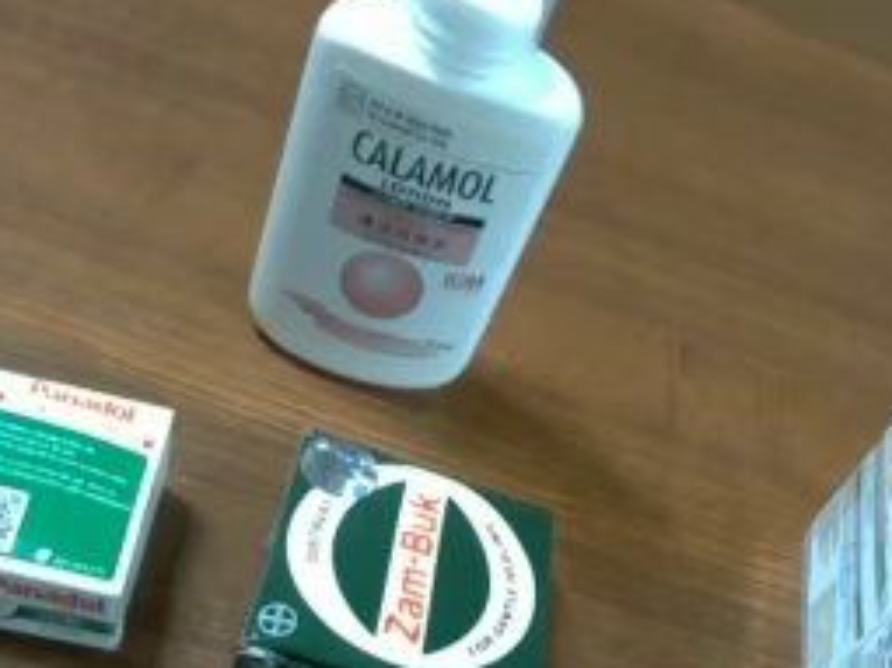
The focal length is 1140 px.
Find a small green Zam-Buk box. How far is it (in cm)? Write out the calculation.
Position in the image: (400, 624)
Edges: (265, 570), (543, 655)
Span in pixels = sqrt((543 - 265)^2 + (655 - 570)^2) = 291 px
True span: about 6.0 cm
Distance = focal length * true span / span in pixels = 1140 * 6.0 / 291 = 23.5 cm
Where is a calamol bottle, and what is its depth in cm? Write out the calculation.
Position in the image: (439, 110)
Edges: (301, 85), (563, 160)
Span in pixels = sqrt((563 - 301)^2 + (160 - 85)^2) = 273 px
True span: about 6.1 cm
Distance = focal length * true span / span in pixels = 1140 * 6.1 / 273 = 25.5 cm
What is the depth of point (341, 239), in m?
0.273
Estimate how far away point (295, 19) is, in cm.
41.9
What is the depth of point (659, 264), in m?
0.395
